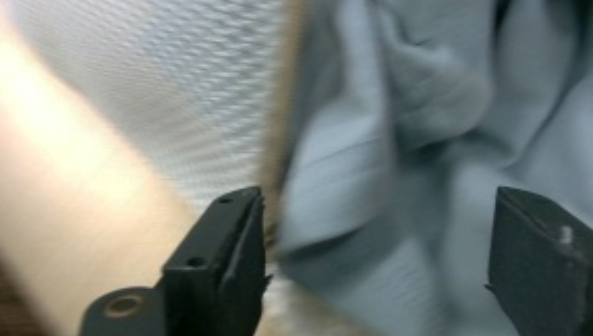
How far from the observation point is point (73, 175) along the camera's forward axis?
22.1 cm

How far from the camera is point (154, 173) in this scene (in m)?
0.202

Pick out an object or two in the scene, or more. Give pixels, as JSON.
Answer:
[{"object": "light blue garment", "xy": [440, 117]}]

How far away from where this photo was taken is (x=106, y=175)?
0.697 ft

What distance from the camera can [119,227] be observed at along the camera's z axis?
7.58 inches

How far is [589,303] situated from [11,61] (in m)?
0.338

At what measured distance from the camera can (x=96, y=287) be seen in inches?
7.04

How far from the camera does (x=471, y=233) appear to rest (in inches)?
4.09

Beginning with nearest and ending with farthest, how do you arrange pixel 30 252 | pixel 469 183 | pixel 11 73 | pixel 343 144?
pixel 343 144 < pixel 469 183 < pixel 30 252 < pixel 11 73

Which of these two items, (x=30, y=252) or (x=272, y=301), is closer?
(x=272, y=301)

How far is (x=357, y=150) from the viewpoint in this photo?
0.299 ft

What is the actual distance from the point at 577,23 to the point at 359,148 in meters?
0.117

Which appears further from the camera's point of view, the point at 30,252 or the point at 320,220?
the point at 30,252

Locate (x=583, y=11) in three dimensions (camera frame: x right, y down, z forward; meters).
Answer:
(0.103, -0.056, 0.153)

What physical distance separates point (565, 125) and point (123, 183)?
0.177 metres

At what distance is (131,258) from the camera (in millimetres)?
181

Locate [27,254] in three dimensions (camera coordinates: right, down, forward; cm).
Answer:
(-11.5, 3.7, 20.3)
